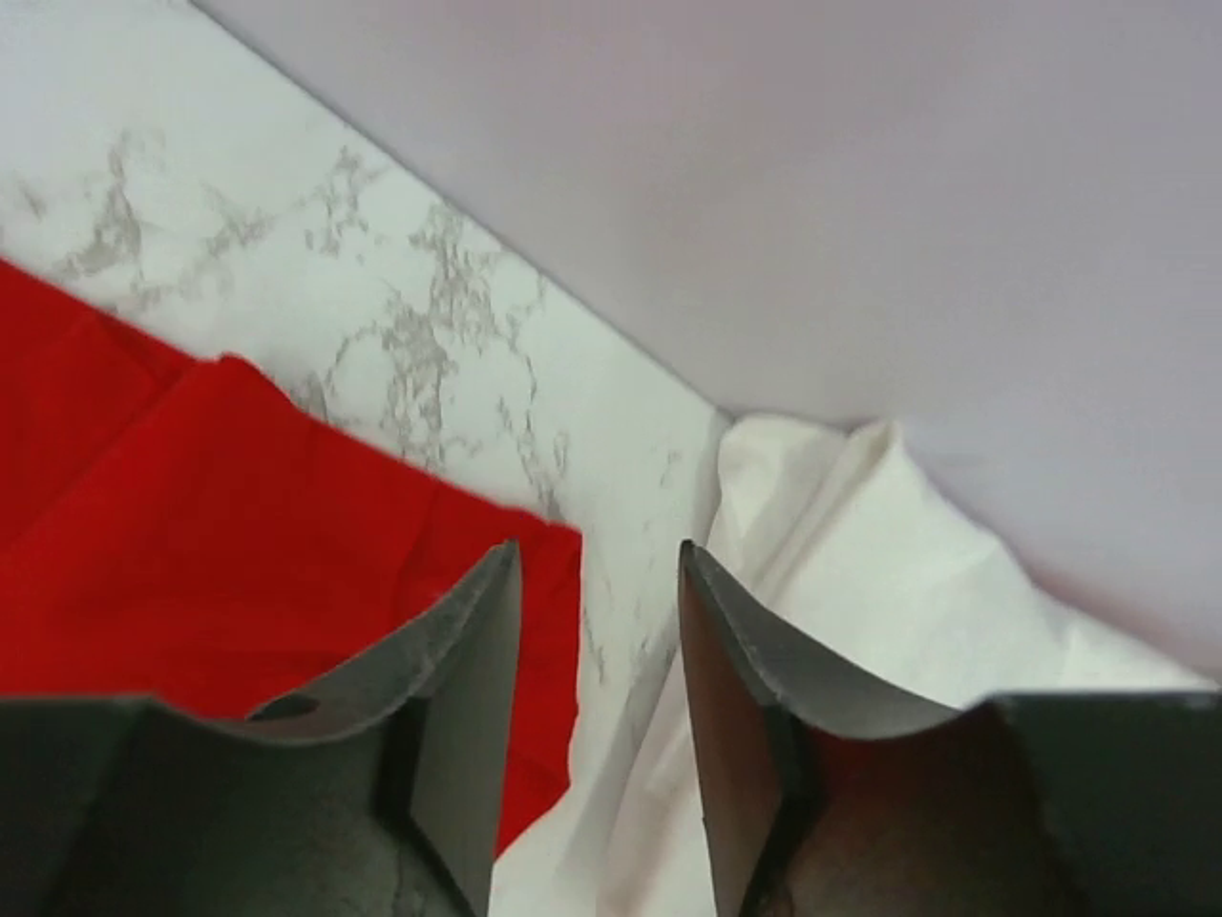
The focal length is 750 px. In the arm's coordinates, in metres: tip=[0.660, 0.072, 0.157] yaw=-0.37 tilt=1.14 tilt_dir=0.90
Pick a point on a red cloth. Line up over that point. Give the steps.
Red cloth: at (205, 545)
Where the gripper would land: (396, 582)
Error right in the picture ≈ -0.060 m
Error up in the picture ≈ 0.010 m
Picture right, in the arm's axes = (cos(yaw), sin(yaw)) = (cos(-0.37), sin(-0.37)) = (0.932, -0.362)
Picture up, in the arm's axes = (-sin(yaw), cos(yaw)) = (0.362, 0.932)
Move = error right × picture right + error up × picture up = -0.060 × (0.932, -0.362) + 0.010 × (0.362, 0.932) = (-0.052, 0.031) m
Goal = tip + move = (0.660, 0.072) + (-0.052, 0.031) = (0.608, 0.103) m
Length of the move = √((-0.052)² + 0.031²) = 0.061 m
Lined up before moving (within 0.02 m)? 0.061 ≥ 0.02, so no
